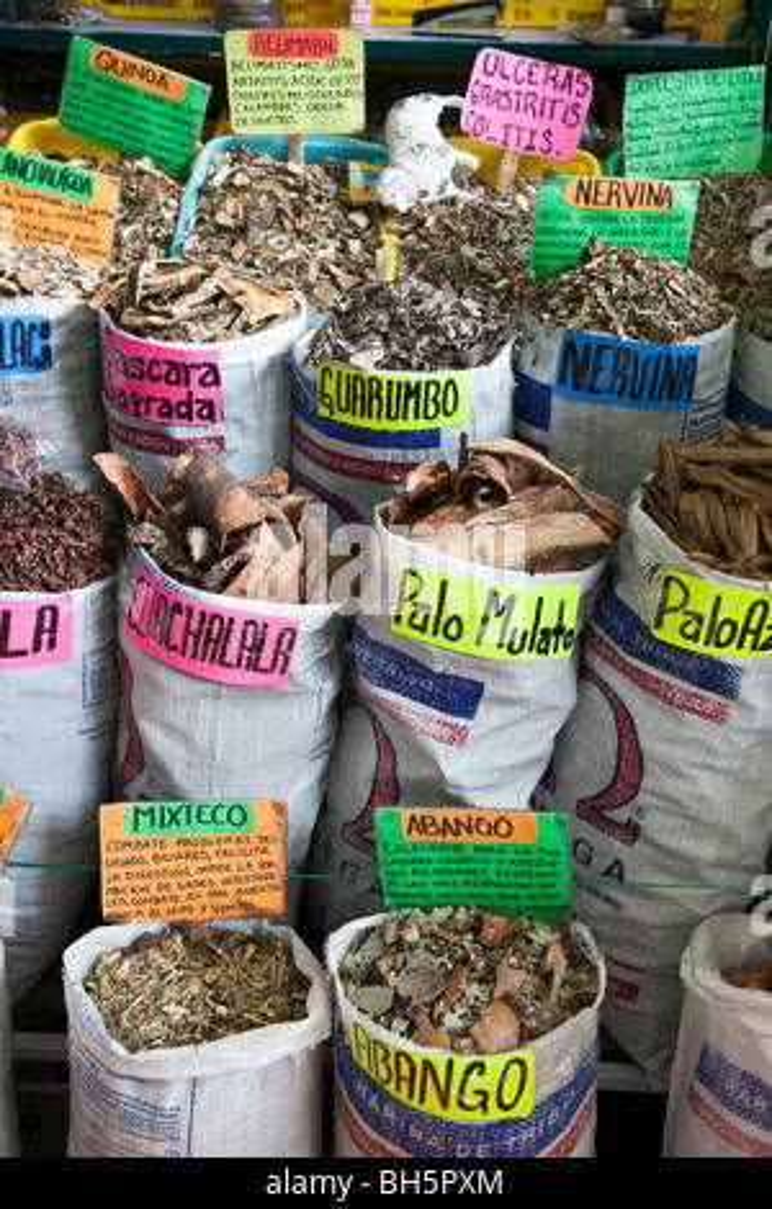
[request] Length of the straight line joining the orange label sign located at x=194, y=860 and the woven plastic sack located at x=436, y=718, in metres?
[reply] about 0.378 metres
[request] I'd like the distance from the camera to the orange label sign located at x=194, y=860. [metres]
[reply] about 2.406 metres
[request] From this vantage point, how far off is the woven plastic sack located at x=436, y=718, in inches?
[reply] about 96.5 inches
